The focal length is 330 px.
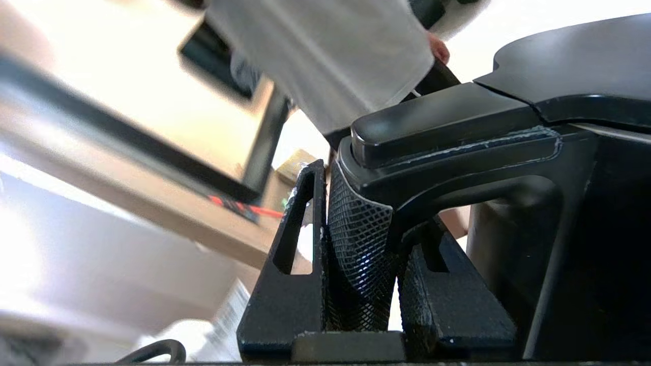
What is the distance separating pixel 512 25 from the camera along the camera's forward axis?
190.5 centimetres

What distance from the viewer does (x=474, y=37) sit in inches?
84.77
